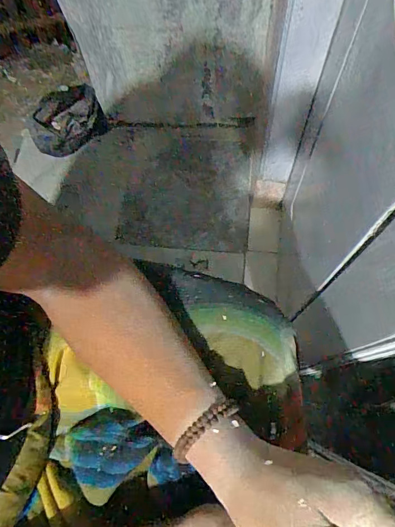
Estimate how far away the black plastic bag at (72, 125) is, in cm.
135.9
